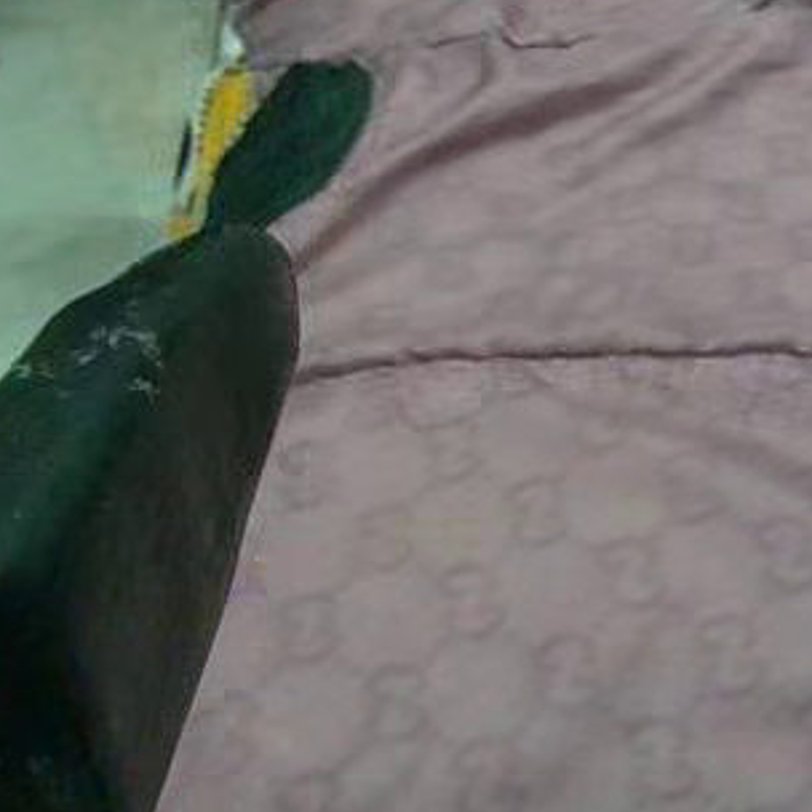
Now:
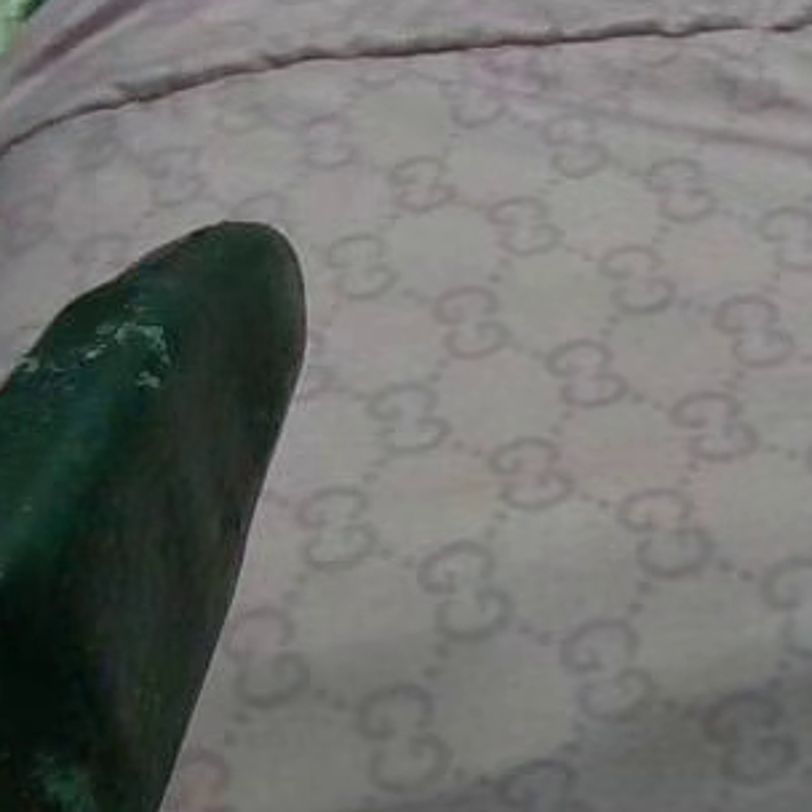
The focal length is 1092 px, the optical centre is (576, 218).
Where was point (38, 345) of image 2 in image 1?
on the gripper
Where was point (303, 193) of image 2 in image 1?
[436, 513]
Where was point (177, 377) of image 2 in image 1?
on the gripper
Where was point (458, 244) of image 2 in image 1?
[581, 587]
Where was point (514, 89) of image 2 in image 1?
[640, 407]
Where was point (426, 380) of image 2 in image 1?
[541, 746]
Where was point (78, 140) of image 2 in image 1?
hidden
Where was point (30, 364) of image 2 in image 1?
on the gripper
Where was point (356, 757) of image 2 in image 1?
out of view
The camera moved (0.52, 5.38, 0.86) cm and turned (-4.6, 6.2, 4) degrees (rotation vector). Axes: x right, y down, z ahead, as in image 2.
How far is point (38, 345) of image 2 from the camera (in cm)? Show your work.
In image 1: it moves with the camera, so can't triangulate
Depth: about 7.2 cm
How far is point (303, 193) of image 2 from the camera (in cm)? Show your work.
In image 1: (436, 513)
Lens distortion: small
Without the rotation = (436, 513) rotated by (4.6, -6.2, -4) degrees = (336, 438)
Disparity in y = 438 - 193 = 245 px
Pixels from centre = 438 - 218 = 220 px
Depth = (focal length * move down - pixels from centre * move ahead) / disparity = (1092 * 5.38 - 220 * 0.86) / 245 = (5874.96 - 189.2) / 245 = 5685.76 / 245 = 23.2 cm
